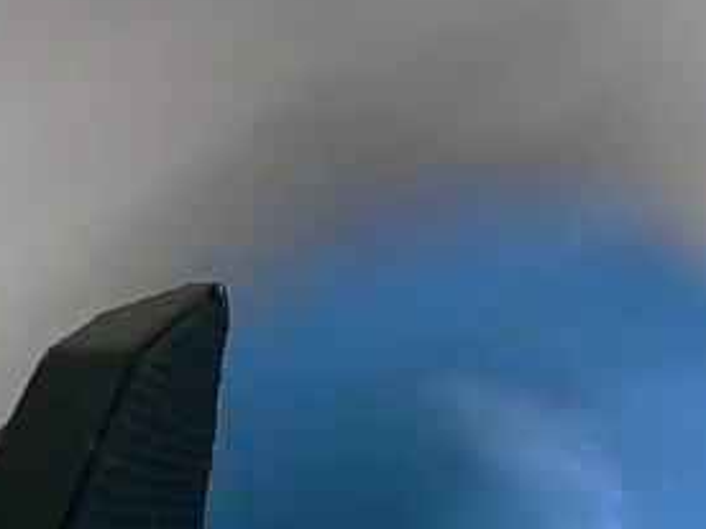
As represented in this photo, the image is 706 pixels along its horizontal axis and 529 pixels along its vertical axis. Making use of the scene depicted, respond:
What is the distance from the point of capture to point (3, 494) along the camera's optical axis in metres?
0.07

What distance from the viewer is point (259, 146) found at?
17.8 centimetres

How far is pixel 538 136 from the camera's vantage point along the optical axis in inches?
7.87

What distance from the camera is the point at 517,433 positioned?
172 millimetres

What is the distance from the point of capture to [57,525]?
6.5 cm

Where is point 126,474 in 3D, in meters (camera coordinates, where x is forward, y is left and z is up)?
(0.074, 0.016, -0.015)

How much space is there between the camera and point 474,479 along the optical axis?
6.63 inches

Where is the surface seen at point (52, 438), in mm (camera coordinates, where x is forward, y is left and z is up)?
(71, 21, -12)

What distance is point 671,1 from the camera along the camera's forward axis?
0.722 ft

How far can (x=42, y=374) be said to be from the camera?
0.256 ft

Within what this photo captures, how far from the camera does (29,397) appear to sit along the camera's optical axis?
0.248 ft
